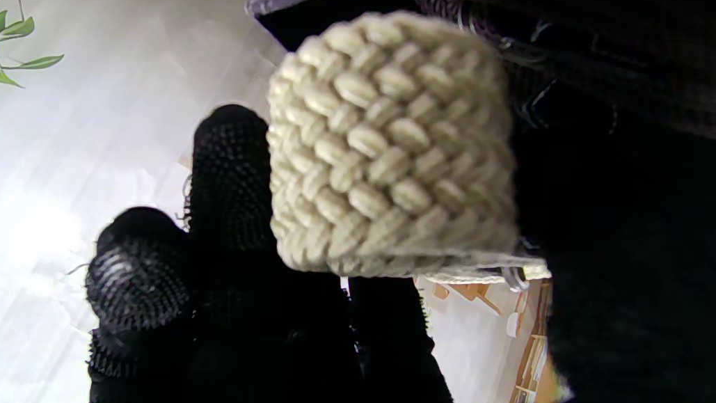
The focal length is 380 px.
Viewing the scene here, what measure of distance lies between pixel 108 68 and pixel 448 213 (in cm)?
46.3

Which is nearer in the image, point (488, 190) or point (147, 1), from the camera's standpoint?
point (488, 190)

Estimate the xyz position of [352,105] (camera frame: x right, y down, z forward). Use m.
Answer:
(-0.001, -0.016, 0.065)

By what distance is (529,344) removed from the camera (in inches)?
33.39

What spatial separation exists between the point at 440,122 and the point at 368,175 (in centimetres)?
1.5

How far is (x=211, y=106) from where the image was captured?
44.9 cm

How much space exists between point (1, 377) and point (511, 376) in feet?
2.746

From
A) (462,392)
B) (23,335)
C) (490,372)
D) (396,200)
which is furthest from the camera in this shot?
(490,372)

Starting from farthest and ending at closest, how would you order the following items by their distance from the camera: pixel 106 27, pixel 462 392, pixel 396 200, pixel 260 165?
pixel 462 392 > pixel 106 27 > pixel 260 165 > pixel 396 200

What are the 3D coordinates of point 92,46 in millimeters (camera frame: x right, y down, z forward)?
(-287, -168, 388)

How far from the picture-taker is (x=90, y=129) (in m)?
0.379

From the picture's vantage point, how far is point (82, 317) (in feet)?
1.195

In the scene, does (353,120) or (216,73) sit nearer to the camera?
(353,120)

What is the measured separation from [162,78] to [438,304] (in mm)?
534

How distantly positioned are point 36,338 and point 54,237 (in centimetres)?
10.3

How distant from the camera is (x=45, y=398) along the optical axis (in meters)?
0.343

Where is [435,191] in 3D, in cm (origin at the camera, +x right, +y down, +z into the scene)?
(1.2, -0.2, 6.3)

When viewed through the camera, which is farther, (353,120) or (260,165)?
(260,165)

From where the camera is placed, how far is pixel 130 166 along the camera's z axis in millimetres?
396

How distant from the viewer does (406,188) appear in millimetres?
62

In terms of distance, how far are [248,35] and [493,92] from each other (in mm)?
485

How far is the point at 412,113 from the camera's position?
2.52 inches

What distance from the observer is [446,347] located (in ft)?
2.200
